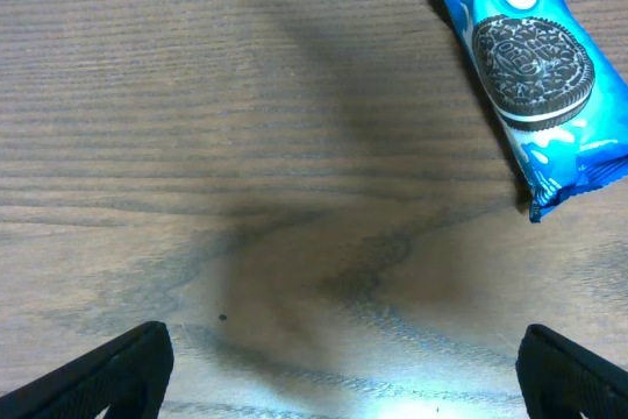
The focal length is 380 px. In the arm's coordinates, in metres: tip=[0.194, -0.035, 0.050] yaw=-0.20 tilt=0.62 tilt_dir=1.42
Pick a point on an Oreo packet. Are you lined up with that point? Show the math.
Oreo packet: at (548, 94)
Going straight down, the gripper lands at: (344, 315)
Error right in the picture ≈ 0.070 m
Error up in the picture ≈ 0.078 m
Picture right, in the arm's axes = (cos(yaw), sin(yaw)) = (cos(-0.20), sin(-0.20)) = (0.980, -0.199)
Picture up, in the arm's axes = (-sin(yaw), cos(yaw)) = (0.199, 0.980)
Move = error right · picture right + error up · picture up = 0.070 · (0.980, -0.199) + 0.078 · (0.199, 0.980) = (0.084, 0.063) m
Goal = tip + move = (0.194, -0.035) + (0.084, 0.063) = (0.278, 0.028) m
Distance to move = √(0.084² + 0.063²) = 0.105 m
Lined up (within 0.02 m)? 0.105 ≥ 0.02, so no
